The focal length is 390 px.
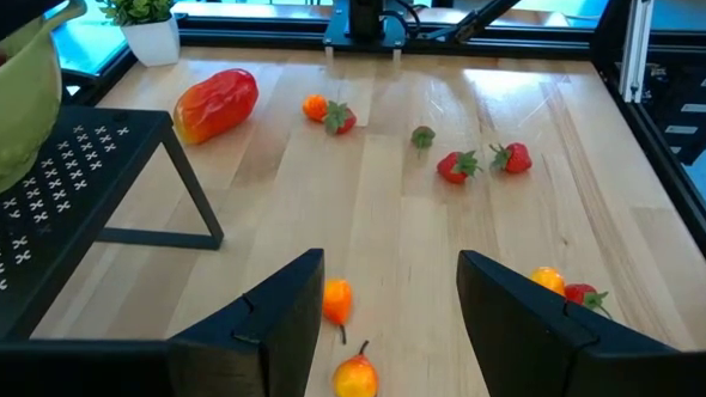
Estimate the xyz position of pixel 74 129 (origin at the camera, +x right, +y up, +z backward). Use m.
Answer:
(-0.182, 0.045, -0.251)

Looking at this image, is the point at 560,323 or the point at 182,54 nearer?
the point at 560,323

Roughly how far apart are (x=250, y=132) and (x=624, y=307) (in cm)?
43.4

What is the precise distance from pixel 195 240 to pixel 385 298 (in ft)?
0.626

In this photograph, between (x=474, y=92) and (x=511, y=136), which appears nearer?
(x=511, y=136)

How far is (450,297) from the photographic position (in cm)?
33.3

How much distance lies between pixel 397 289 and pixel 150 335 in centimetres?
20.9

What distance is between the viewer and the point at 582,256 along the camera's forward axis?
35.7 cm

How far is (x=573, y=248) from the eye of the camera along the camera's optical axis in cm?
36.3

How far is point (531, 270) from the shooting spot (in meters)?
0.348

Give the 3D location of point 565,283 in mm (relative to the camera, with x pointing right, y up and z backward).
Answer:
(187, -75, -338)

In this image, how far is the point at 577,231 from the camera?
37.6 cm

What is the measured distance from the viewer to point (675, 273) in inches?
13.50

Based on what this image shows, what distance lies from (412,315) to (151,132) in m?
0.239

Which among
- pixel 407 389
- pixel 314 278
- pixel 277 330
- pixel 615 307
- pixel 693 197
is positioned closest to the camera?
pixel 277 330

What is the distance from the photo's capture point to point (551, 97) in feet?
1.742

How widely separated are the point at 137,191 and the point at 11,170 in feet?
0.813

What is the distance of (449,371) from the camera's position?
0.291 meters

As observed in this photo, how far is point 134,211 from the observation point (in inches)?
15.99

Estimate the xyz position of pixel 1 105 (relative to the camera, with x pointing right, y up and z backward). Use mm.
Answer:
(-151, 40, -165)

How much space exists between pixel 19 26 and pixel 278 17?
556 millimetres

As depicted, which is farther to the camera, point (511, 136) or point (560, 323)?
point (511, 136)

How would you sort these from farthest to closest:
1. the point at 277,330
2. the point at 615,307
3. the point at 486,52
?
the point at 486,52 → the point at 615,307 → the point at 277,330
